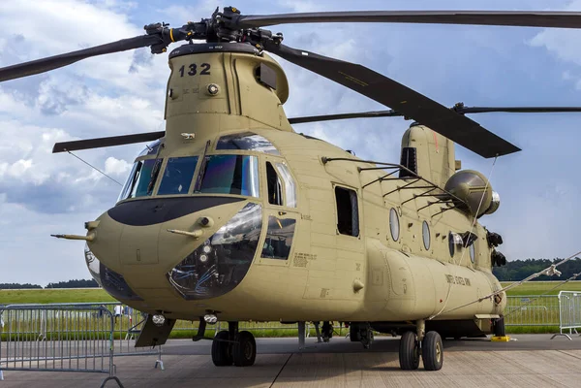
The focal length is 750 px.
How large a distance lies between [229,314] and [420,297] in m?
3.54

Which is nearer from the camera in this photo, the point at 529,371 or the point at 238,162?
the point at 238,162

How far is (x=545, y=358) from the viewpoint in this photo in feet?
45.4

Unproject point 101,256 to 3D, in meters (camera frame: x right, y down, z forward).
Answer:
(-2.26, 0.75, 8.93)

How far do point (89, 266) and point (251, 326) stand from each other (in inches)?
565

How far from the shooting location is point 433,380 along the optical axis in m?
10.9

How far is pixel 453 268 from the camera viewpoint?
46.5 feet

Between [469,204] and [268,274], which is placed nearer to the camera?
[268,274]

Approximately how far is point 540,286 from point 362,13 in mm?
73368

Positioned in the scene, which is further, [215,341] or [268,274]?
[215,341]

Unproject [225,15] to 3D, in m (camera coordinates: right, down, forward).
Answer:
(-0.86, -2.35, 9.84)

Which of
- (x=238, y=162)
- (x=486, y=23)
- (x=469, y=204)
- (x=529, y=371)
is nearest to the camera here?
(x=486, y=23)

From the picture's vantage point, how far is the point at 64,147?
11656mm

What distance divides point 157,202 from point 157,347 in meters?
7.73

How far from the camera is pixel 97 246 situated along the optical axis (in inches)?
353

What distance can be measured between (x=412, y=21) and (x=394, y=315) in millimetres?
4613

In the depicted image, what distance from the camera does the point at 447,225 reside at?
49.7 feet

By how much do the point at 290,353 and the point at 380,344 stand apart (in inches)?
109

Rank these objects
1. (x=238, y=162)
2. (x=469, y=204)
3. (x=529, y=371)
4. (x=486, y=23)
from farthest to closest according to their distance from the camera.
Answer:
1. (x=469, y=204)
2. (x=529, y=371)
3. (x=238, y=162)
4. (x=486, y=23)

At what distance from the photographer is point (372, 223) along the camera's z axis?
37.1 ft

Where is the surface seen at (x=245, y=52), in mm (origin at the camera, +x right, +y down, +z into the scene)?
(-619, -1936, 10273)

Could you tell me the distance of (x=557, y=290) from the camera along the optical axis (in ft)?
252

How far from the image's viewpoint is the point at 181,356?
49.4 feet
